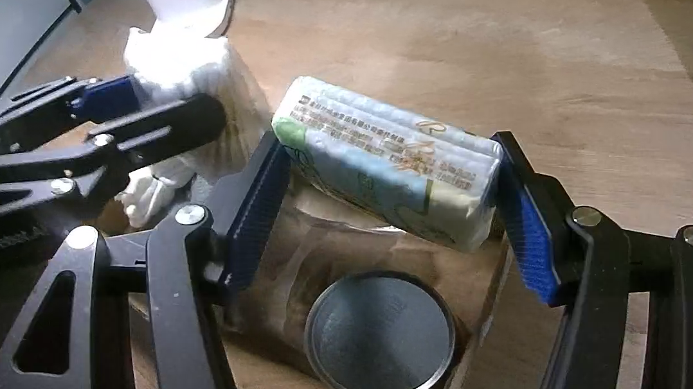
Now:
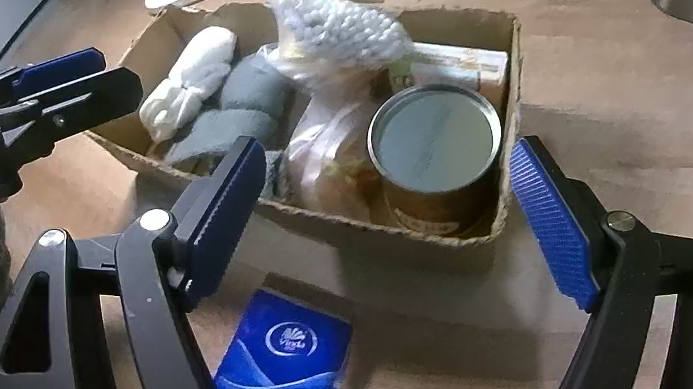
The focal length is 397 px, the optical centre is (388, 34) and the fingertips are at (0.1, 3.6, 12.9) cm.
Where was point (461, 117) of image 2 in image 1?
[415, 316]
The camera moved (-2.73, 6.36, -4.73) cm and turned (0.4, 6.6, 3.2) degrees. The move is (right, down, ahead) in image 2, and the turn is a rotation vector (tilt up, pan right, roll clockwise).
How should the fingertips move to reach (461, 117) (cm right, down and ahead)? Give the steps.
Same point in image 1: (415, 316)
Lens distortion: too large to triangulate
Estimated depth ≈ 16.4 cm
Right of the camera = (x - centre x) · depth / focal length = (461 - 388) · 16.4 / 397 = 3.0 cm
Down from the camera = (y - centre y) · depth / focal length = (117 - 34) · 16.4 / 397 = 3.4 cm
Offset = (right, down, depth) - fingertips = (3.0, 3.4, 16.4) - (0.1, 3.6, 12.9) = (2.9, -0.2, 3.5) cm
If I closed now, would that point be between the fingertips? no
